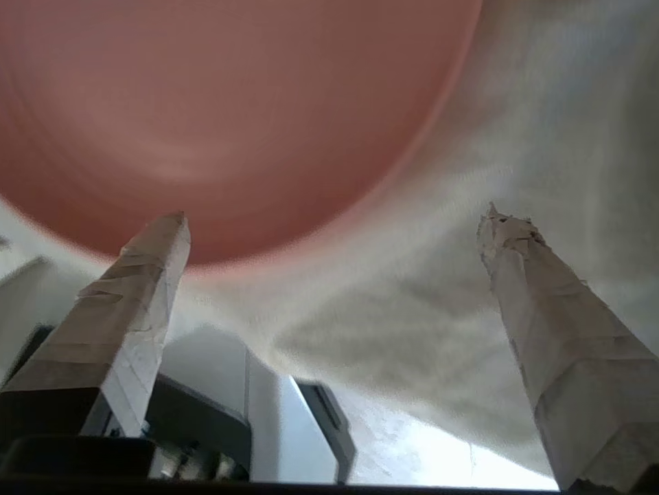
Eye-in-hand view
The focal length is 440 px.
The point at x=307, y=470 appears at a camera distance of 44.8 cm.
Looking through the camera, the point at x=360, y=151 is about 15.2 cm away.
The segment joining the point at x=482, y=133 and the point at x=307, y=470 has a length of 40.8 cm.
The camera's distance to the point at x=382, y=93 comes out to 14.8 cm.
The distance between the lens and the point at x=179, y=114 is 16.5 cm.
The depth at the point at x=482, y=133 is 14.7 cm.
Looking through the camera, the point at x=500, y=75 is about 14.3 cm away.
